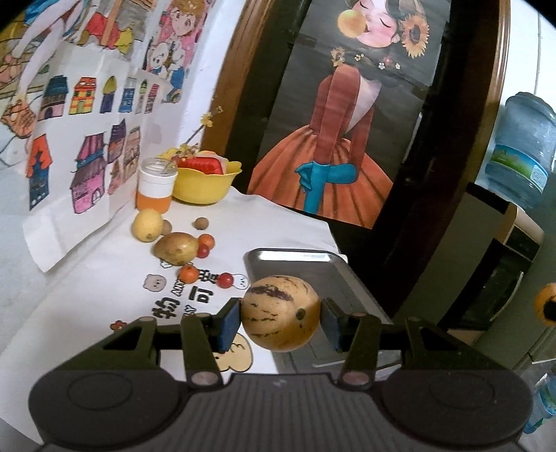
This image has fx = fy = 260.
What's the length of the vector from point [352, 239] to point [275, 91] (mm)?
Somewhere around 732 mm.
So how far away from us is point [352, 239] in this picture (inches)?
46.4 in, roughly.
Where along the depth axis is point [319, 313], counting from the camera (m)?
It's roughly 0.146 m from the lens.
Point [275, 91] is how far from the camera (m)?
Roughly 0.834 m from the viewpoint.
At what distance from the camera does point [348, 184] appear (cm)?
The camera is 104.2 cm from point [348, 184].
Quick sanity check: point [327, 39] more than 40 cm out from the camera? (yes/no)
Yes.
